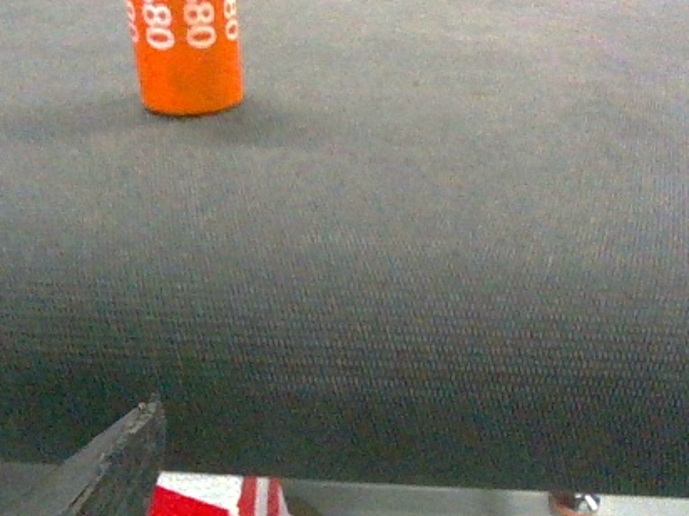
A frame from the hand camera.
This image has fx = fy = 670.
further back: pixel (199, 149) or pixel (442, 408):
pixel (199, 149)
spatial distance pixel (35, 306) to pixel (442, 408) (centimeters):
12.1
pixel (35, 306) camera range (centimeters):
19.4
pixel (362, 24) distance from lens (centimeters):
50.1
